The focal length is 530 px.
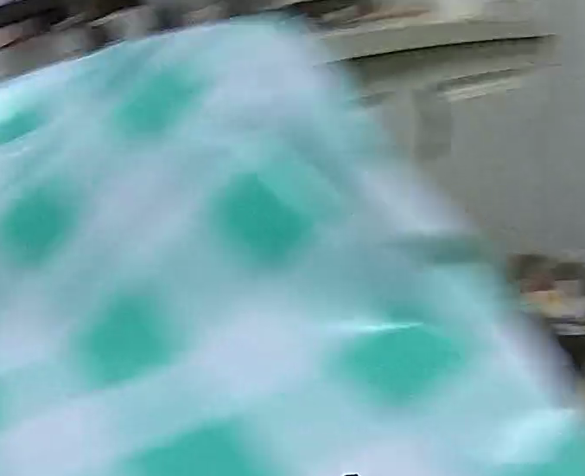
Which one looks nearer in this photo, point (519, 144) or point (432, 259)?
point (432, 259)

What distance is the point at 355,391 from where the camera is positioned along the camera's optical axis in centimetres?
24.3

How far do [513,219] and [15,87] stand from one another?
102.8 centimetres

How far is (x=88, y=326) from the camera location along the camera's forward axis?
0.30m

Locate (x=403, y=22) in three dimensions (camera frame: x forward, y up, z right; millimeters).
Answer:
(836, 360, 204)

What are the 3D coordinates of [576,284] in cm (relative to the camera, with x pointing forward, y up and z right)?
(103.7, -6.4, 62.7)

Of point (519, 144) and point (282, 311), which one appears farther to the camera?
point (519, 144)

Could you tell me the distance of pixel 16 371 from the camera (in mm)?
286

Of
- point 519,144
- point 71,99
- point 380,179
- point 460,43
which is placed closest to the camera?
point 380,179

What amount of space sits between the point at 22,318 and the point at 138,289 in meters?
0.09

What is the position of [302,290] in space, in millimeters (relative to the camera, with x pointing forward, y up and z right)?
(287, -28, 5)

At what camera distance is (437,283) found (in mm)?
266

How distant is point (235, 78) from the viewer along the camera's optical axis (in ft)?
1.02

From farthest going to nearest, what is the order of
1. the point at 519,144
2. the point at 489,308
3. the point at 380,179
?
the point at 519,144 > the point at 380,179 > the point at 489,308

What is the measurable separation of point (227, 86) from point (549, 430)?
0.821 feet

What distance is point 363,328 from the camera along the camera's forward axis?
0.27 meters

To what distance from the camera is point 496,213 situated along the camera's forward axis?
1101 mm

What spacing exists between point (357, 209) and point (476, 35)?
2.602ft

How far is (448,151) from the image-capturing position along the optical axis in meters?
0.96

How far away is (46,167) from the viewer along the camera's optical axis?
1.095 feet

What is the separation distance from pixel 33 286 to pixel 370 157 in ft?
0.75

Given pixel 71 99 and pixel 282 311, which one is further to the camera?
pixel 71 99

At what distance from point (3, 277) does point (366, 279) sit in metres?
0.24
